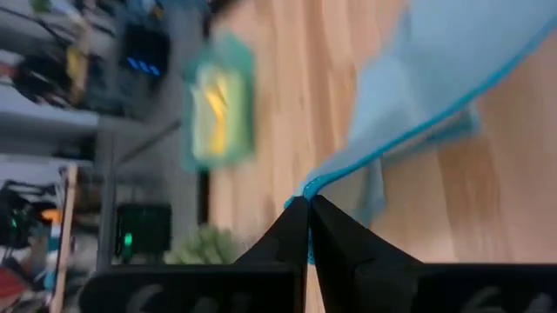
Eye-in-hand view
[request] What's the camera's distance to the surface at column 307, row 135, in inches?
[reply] Approximately 17.4in
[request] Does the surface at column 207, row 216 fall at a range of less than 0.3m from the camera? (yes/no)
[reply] No
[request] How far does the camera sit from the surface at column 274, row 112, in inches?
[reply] Approximately 20.1in
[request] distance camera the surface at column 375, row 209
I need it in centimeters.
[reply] Approximately 34.4cm
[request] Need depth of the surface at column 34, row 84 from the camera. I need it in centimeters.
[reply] Approximately 293.0cm
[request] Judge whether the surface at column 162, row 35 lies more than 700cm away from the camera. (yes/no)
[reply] No
